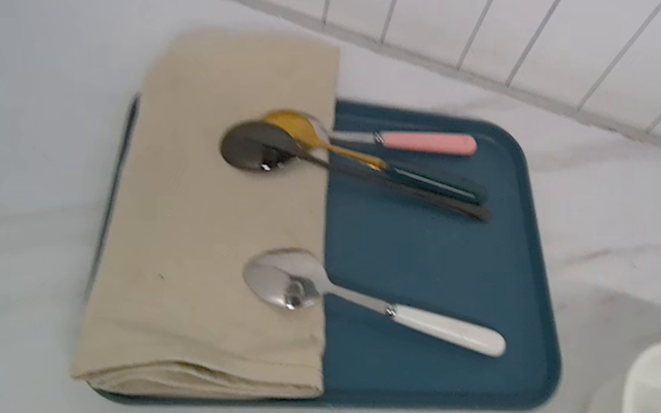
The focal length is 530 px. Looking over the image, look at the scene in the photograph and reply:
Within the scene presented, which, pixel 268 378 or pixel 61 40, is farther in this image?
pixel 61 40

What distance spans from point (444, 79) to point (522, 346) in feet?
0.764

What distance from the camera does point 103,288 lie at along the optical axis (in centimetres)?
31.2

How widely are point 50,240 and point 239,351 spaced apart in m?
0.141

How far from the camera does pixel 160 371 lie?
0.970 feet

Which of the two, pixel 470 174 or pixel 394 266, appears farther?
pixel 470 174

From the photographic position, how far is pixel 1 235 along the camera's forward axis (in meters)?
0.342

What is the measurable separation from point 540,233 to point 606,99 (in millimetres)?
172

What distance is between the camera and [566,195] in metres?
0.446

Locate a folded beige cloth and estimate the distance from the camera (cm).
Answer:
[205, 233], 35.2 cm

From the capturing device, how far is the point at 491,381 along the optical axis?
353mm

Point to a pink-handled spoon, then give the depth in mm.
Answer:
(428, 142), 427 mm

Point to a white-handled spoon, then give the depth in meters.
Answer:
[437,329], 0.350 meters

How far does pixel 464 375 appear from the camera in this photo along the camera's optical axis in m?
0.352

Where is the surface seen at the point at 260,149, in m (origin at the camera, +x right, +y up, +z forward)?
(-0.048, 0.038, 0.390)

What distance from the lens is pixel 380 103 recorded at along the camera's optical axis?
1.490 feet

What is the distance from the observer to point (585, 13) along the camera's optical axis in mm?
438

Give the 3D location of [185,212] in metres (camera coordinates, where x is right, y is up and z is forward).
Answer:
(-0.093, -0.004, 0.356)

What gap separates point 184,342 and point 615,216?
361mm
